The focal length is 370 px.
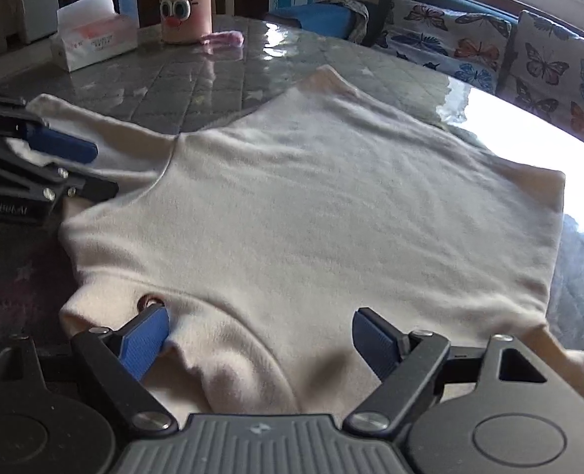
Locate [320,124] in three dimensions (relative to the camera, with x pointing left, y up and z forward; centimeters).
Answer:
(-2.7, 10.1, 32.3)

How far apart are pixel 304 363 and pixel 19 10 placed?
4918 mm

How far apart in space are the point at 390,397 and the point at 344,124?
296mm

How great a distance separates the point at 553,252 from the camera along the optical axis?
21.8 centimetres

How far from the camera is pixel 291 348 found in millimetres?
162

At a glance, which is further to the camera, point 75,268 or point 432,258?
point 432,258

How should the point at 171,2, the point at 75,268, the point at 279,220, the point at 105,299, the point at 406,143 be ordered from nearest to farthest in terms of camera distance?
the point at 105,299 → the point at 75,268 → the point at 279,220 → the point at 406,143 → the point at 171,2

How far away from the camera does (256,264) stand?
0.199 metres

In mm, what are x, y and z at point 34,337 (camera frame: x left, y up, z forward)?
(131, -54, 151)

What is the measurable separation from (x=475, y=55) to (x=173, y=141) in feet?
5.202

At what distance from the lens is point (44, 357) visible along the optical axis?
0.073 m

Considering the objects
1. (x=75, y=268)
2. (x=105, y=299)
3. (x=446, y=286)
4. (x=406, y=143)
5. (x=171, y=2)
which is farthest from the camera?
(x=171, y=2)

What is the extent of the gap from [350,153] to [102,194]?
19.0cm

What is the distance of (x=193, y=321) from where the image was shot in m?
0.156

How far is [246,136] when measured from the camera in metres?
0.293

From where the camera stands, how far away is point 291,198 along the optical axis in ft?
0.801

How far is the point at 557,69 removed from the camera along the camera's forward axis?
1146 mm

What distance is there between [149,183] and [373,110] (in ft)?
0.760

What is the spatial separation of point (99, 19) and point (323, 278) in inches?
20.35

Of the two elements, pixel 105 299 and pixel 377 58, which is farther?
pixel 377 58

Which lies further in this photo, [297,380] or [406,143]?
[406,143]

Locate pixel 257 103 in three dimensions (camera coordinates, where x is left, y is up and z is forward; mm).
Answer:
(33, 132, 348)

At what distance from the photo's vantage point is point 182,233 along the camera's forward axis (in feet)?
0.674
